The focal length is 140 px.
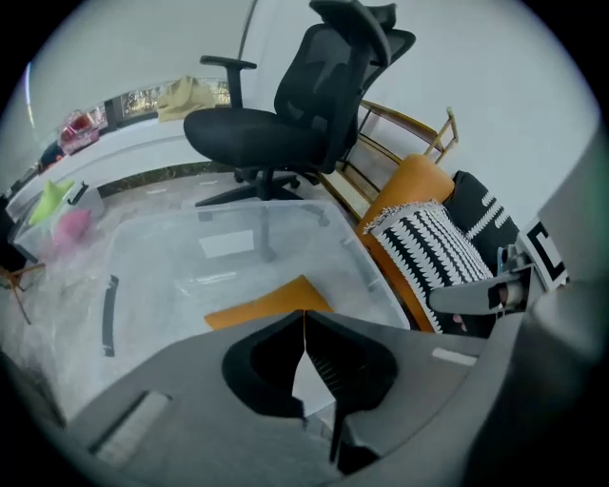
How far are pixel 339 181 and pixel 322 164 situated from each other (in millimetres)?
672

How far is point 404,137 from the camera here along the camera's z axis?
72.0 cm

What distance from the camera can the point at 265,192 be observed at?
1.990ft

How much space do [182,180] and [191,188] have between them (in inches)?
5.26

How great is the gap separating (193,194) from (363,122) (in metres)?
1.275

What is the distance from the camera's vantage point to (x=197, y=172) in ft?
2.514

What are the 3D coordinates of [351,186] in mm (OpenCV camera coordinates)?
(318, -363, 922)

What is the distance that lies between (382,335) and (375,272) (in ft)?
0.889

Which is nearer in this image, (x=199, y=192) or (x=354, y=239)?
(x=354, y=239)

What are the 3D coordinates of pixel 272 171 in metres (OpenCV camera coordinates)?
(-0.143, -0.304, 0.596)

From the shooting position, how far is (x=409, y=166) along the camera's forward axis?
1.131 ft

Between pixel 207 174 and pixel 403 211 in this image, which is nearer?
pixel 403 211

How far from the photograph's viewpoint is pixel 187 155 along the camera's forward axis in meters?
0.671

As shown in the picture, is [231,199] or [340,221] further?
[231,199]

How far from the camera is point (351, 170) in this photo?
1130mm

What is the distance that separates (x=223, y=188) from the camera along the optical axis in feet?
2.510

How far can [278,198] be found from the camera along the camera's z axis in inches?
25.47

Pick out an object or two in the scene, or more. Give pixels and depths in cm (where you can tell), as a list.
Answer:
- orange chair (411, 181): 35.1 cm
- clear plastic storage bin (238, 238)
- orange pillow (270, 302)
- black-and-white patterned pillow (437, 250): 31.4 cm
- black office chair (305, 104)
